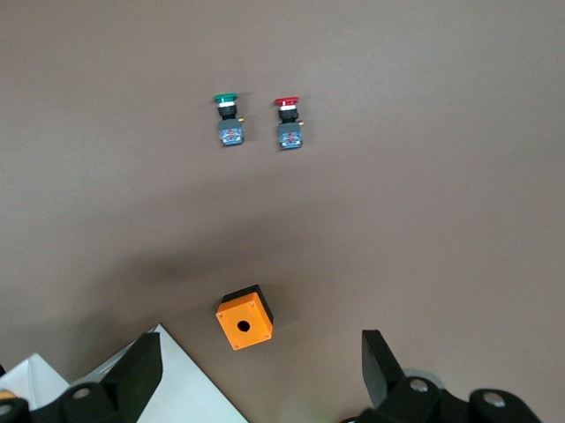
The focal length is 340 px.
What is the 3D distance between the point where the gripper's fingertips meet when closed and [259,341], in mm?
460

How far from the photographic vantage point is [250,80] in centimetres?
54.0

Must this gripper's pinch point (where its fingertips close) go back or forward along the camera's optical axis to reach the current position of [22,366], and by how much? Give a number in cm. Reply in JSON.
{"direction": "forward", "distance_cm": 26.5}

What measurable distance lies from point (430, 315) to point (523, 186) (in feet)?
0.909

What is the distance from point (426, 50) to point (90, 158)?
577 millimetres

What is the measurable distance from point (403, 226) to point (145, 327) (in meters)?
0.526

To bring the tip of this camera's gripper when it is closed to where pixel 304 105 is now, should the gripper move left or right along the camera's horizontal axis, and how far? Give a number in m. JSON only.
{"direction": "right", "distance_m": 0.042}

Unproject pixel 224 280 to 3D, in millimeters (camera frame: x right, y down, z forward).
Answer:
(-111, 126, 634)

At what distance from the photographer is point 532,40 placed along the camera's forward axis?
19.92 inches

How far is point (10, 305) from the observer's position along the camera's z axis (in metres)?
0.669

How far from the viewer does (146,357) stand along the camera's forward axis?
13.9 centimetres

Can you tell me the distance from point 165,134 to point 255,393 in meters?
0.537

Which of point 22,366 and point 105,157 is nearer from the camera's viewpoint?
point 22,366

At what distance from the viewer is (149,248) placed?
2.046 ft

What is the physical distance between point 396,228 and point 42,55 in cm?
65.0

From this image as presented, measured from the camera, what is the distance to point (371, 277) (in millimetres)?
618

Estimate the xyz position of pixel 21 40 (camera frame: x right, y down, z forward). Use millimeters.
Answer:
(-419, -276, 541)

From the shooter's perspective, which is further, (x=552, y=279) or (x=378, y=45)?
(x=552, y=279)

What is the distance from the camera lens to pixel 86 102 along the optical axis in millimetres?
561

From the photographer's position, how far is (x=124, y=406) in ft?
0.386

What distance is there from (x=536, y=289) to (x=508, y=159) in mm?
248

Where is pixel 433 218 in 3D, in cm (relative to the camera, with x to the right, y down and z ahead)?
(25.6, 1.0, 58.4)

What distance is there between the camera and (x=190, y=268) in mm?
630

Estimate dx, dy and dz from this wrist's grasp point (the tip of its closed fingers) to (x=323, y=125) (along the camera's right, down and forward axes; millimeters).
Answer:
(74, -201, 389)

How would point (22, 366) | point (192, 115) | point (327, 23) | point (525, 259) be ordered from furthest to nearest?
point (525, 259) → point (192, 115) → point (327, 23) → point (22, 366)

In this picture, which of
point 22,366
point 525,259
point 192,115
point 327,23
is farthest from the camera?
point 525,259

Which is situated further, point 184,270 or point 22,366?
point 184,270
